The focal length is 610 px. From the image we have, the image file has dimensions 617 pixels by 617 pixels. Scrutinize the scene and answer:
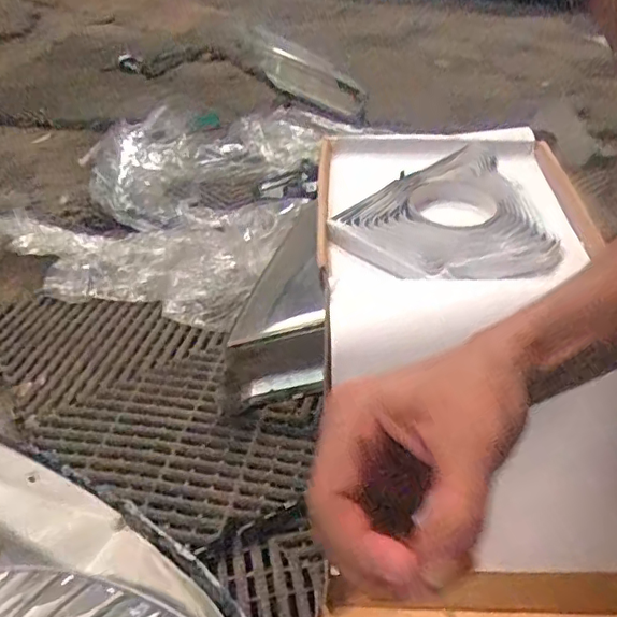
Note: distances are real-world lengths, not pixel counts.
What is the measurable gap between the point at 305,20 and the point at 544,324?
3.972 feet

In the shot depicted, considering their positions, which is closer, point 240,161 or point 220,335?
point 220,335

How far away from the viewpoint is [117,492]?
45.8cm

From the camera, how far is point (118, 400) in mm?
546

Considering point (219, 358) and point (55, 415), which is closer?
point (55, 415)

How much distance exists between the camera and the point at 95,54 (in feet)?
4.62

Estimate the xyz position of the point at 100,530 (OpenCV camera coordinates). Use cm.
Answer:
(-10.8, 11.5, 31.5)

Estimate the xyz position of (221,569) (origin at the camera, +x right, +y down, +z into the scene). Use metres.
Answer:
(-0.061, 0.184, 0.430)

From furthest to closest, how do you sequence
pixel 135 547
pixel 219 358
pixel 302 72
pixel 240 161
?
pixel 302 72
pixel 240 161
pixel 219 358
pixel 135 547

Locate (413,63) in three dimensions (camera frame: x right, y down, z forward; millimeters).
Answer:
(233, -544, 1355)

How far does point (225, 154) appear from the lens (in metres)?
0.98

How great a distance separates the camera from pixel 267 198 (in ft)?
2.79

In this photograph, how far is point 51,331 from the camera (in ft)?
2.05

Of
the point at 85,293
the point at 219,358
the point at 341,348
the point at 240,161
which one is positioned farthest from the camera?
the point at 240,161

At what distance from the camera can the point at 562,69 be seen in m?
1.23

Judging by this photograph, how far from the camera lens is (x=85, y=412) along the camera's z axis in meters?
0.54

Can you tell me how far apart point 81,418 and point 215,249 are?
0.960ft

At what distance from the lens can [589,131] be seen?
1.11m

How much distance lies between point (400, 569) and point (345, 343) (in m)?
0.20

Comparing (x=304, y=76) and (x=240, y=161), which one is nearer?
(x=240, y=161)

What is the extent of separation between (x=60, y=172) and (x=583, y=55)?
40.58 inches

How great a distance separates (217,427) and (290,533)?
0.11 meters

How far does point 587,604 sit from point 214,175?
73.8 centimetres
